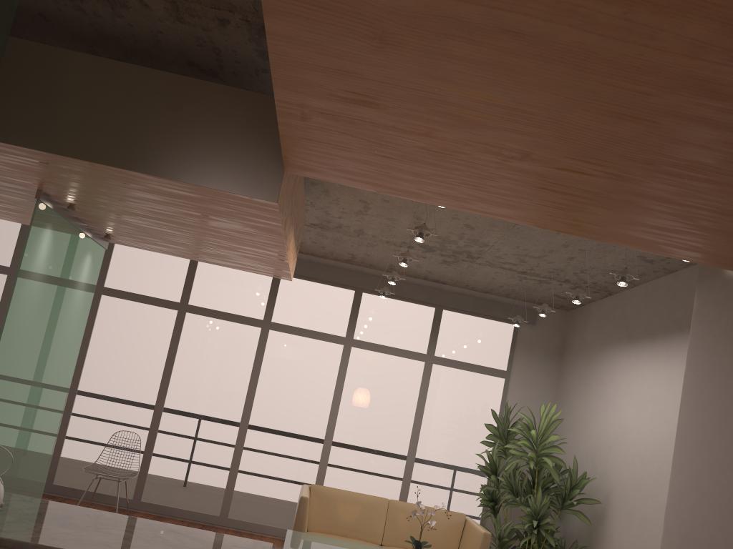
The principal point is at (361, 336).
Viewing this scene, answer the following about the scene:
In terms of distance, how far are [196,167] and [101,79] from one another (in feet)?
2.26

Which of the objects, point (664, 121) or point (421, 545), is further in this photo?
point (421, 545)

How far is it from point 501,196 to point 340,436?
498 centimetres

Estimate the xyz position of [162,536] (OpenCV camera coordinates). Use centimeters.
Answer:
(-91, 92, 288)

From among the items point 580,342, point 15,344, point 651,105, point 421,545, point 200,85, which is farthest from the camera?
point 580,342

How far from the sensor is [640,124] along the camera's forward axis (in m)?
2.19

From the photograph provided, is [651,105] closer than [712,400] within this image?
Yes

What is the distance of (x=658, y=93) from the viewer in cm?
199

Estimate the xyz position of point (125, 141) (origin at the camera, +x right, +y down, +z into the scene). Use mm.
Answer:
(-1238, -1021, 3312)

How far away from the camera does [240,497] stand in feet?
24.4

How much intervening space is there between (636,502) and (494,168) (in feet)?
12.7

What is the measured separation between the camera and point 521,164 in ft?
8.84

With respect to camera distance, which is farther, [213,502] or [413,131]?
[213,502]

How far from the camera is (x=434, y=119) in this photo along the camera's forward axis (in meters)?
2.46

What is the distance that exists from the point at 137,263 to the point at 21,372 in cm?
352

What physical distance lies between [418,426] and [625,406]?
8.22 ft

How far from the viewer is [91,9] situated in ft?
10.8

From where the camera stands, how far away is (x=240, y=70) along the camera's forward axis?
3.61 meters

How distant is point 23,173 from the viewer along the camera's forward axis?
148 inches

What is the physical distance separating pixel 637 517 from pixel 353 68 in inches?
185

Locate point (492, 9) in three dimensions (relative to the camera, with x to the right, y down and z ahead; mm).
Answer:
(364, -911, 1762)

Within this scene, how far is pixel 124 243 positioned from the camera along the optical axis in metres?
5.30

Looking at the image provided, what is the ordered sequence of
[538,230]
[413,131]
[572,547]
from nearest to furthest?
[413,131] → [538,230] → [572,547]
